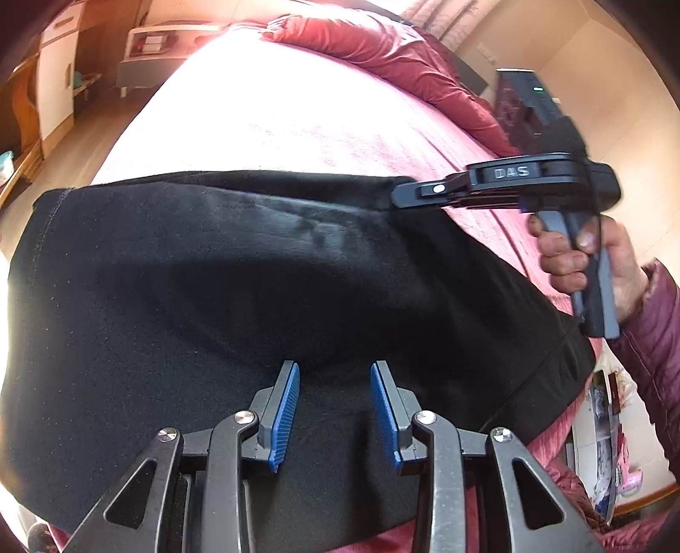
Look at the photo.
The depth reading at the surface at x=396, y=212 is 20.0cm.
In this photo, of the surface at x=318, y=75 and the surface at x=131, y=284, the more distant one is the surface at x=318, y=75.
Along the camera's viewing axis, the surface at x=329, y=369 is 13.4cm out.
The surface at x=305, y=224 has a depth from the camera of 15.8cm.
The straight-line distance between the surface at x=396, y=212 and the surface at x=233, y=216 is 12.7cm.
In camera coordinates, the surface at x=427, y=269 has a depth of 19.5cm.
